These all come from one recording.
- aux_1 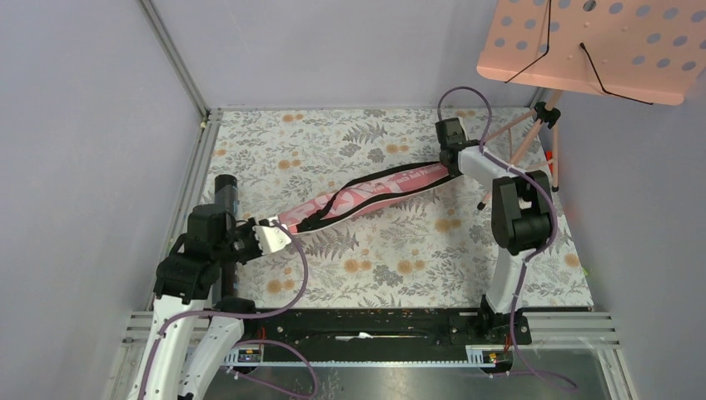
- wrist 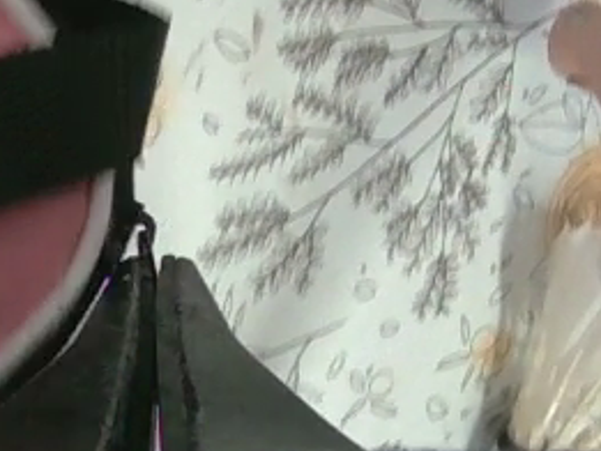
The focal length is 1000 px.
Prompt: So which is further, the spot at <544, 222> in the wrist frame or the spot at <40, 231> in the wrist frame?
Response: The spot at <544, 222> in the wrist frame

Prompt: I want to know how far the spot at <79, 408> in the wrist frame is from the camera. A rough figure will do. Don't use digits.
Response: Nine centimetres

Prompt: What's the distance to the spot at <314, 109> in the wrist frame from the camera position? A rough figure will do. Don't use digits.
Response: Twenty-three centimetres

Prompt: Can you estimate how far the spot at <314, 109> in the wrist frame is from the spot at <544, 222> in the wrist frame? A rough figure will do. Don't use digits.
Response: Nine centimetres

